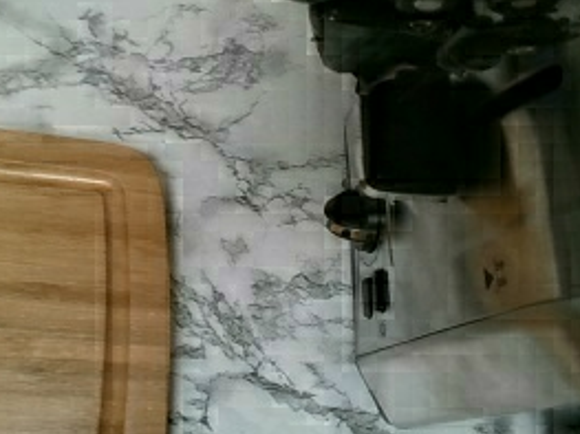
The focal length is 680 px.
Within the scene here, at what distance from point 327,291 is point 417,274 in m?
0.10

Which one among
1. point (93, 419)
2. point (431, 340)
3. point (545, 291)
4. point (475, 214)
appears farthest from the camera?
point (93, 419)

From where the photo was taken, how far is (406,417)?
255mm

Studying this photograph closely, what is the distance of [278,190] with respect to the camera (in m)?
0.33

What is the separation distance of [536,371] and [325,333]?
14.7cm

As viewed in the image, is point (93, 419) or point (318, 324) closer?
point (93, 419)

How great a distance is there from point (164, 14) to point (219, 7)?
0.03 metres

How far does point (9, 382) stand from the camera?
0.26m

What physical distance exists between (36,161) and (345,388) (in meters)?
0.17

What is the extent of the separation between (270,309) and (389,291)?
77 millimetres

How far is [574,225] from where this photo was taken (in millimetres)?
160

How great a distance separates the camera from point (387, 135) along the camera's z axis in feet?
0.61

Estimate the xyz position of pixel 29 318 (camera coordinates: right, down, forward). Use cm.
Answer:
(-10.4, 4.1, 27.1)

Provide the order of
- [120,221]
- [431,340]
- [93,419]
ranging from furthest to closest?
[120,221] → [93,419] → [431,340]

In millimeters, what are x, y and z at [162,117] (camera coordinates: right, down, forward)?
(-62, -48, 326)

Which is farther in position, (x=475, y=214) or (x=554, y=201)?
(x=475, y=214)

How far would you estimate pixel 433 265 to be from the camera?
21.2 centimetres

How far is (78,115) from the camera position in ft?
1.05

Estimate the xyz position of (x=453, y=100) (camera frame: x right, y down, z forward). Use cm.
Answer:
(4.5, -3.2, 18.8)

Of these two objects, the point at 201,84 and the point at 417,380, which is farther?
the point at 201,84

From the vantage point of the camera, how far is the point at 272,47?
348mm

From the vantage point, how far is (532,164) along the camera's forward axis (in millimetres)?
169

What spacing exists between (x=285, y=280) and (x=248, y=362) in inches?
1.60
